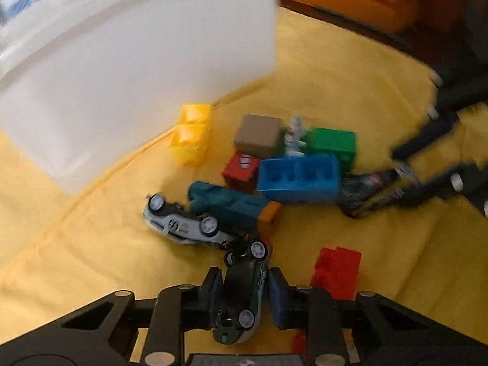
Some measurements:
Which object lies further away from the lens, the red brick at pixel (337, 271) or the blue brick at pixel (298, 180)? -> Farther: the blue brick
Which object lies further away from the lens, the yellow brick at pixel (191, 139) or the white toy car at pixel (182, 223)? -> Farther: the yellow brick
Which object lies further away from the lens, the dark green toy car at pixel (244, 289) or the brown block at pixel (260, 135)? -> Farther: the brown block
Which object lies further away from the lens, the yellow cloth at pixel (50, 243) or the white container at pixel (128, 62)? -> Farther: the yellow cloth
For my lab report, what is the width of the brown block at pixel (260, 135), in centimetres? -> Around 3.1 cm, I'd say.
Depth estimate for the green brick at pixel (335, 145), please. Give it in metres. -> Its depth is about 0.172 m.
